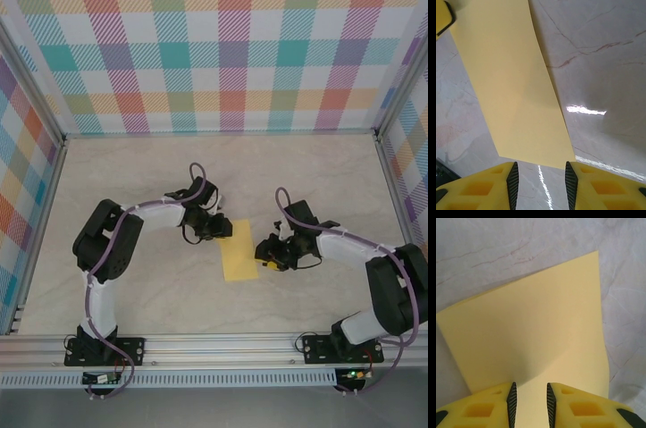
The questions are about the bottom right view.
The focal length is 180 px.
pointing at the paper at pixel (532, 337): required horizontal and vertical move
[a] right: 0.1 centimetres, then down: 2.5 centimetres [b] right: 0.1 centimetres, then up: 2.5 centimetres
b
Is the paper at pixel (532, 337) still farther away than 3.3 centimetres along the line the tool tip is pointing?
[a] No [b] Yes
a
